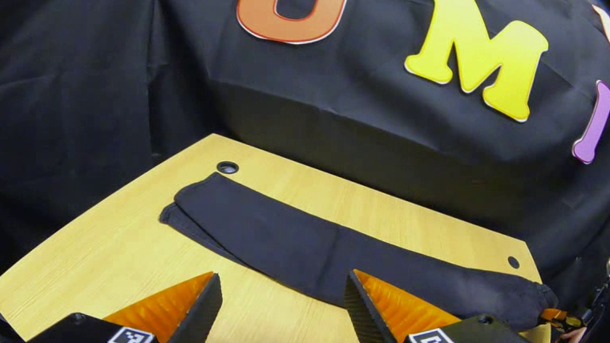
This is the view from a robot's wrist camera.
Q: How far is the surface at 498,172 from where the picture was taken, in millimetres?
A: 556 mm
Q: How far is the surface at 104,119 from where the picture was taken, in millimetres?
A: 587 mm
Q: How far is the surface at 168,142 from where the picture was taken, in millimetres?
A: 789 mm
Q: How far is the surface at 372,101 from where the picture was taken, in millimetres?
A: 565 mm
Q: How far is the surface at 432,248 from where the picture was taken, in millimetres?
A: 512 mm
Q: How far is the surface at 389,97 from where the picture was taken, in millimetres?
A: 551 mm
